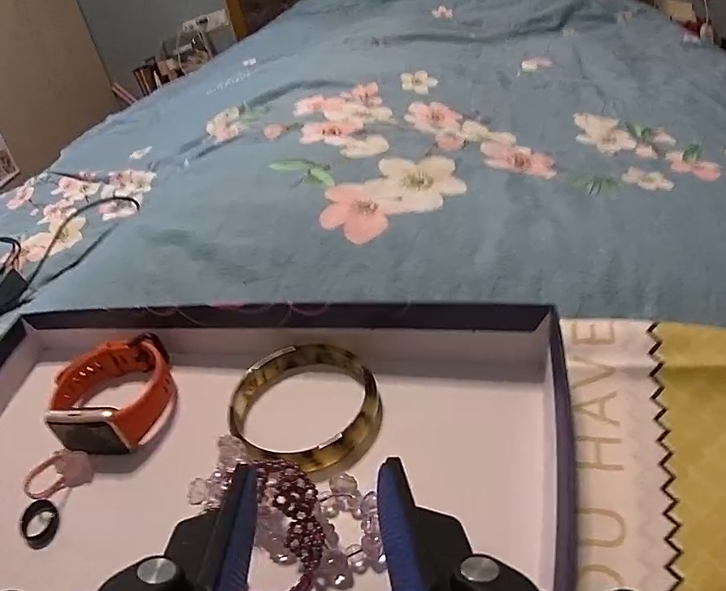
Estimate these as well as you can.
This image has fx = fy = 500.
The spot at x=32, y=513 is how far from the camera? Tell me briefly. About 6.9 inches.
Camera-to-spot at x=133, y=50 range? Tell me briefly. Roughly 91.5 inches from the viewpoint.
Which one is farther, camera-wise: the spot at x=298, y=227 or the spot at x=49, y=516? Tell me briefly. The spot at x=298, y=227, it's more distant.
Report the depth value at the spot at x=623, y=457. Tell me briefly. 6.2 inches or so.
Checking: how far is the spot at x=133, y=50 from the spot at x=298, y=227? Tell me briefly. It comes to 102.0 inches.
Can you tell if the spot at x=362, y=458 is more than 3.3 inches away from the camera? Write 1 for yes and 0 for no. 1
